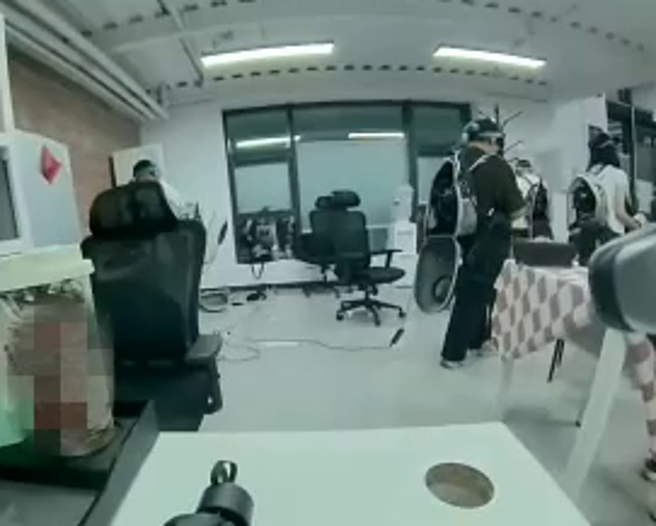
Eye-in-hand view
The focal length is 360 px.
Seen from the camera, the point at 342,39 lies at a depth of 4.0 metres.
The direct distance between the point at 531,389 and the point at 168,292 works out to 2.1 metres.
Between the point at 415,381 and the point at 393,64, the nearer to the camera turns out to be the point at 415,381.
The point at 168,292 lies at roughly 1.2 metres from the camera.
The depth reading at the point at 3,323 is 0.2 metres.
